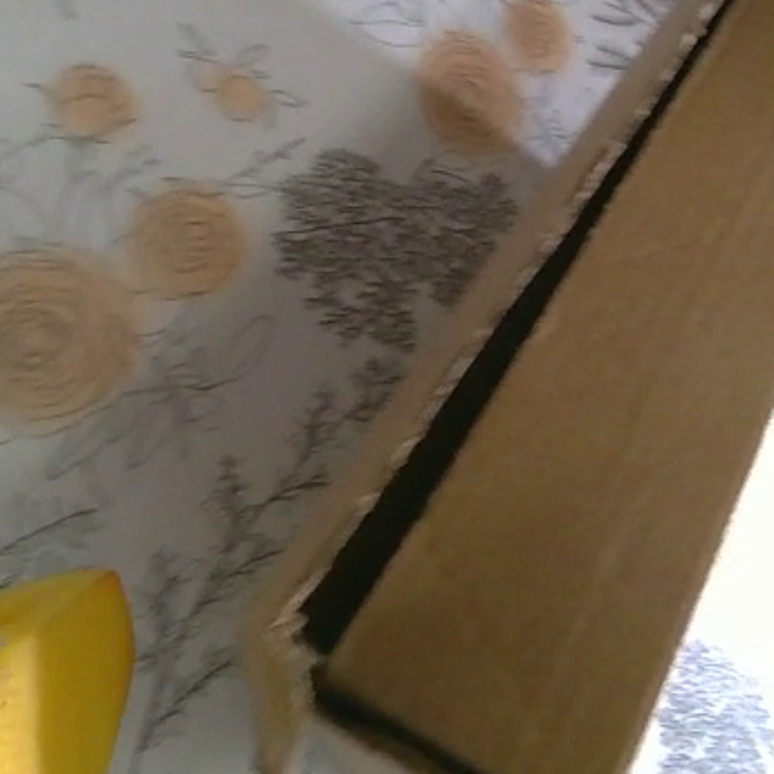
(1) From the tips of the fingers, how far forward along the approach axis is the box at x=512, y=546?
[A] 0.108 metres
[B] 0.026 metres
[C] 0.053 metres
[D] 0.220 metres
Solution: [B]
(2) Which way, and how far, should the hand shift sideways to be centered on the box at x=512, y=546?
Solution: Right: 0.007 metres
